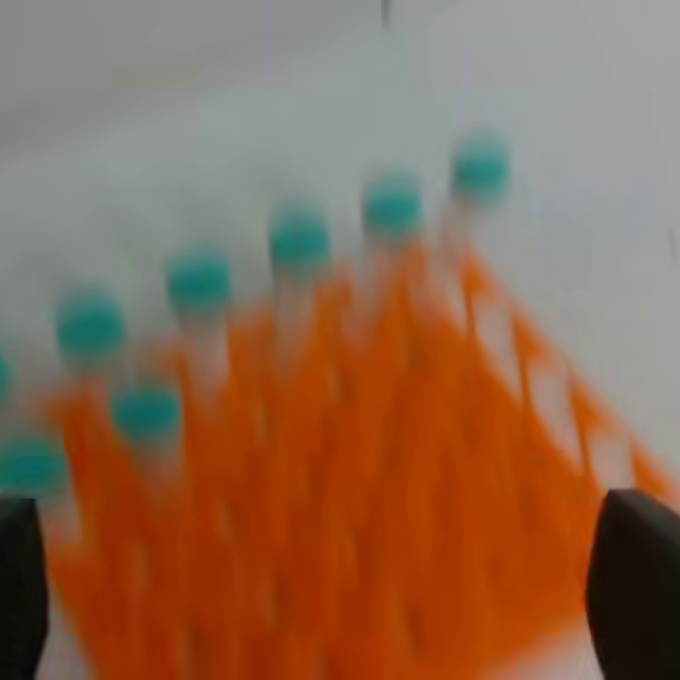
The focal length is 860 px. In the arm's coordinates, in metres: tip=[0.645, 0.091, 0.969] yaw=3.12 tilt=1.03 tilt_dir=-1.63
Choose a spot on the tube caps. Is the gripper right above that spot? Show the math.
Tube caps: pixel (199, 278)
Going straight down, the gripper lands: below the image
Gap right in the image ≈ -0.040 m
Gap up in the image ≈ 0.235 m
Image right, in the arm's axes = (cos(yaw), sin(yaw)) = (cos(3.12), sin(3.12)) = (-1.000, 0.022)
Image up, in the arm's axes = (-sin(yaw), cos(yaw)) = (-0.022, -1.000)
Move = gap right · image right + gap up · image up = -0.040 · (-1.000, 0.022) + 0.235 · (-0.022, -1.000) = (0.035, -0.236) m
Goal = tip + move = (0.645, 0.091) + (0.035, -0.236) = (0.680, -0.145) m
Length of the move = √(0.035² + (-0.236)²) = 0.239 m
Lined up (within 0.02 m)? 0.239 ≥ 0.02, so no
